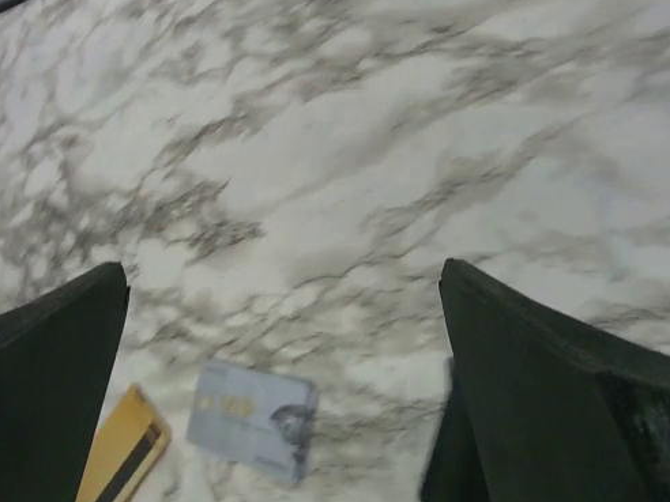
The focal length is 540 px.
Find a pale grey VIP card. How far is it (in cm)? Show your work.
Location: (251, 418)
Endpoints: (243, 462), (263, 373)
Size in the image = sqrt((263 - 243)**2 + (462 - 373)**2) = 91 px
Real size ~ 5.4 cm
Distance from the camera = focal length * real size / size in the image = 540 * 5.4 / 91 = 32.0 cm
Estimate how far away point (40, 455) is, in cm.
9.8
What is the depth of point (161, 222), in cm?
43.0
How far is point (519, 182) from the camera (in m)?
0.292
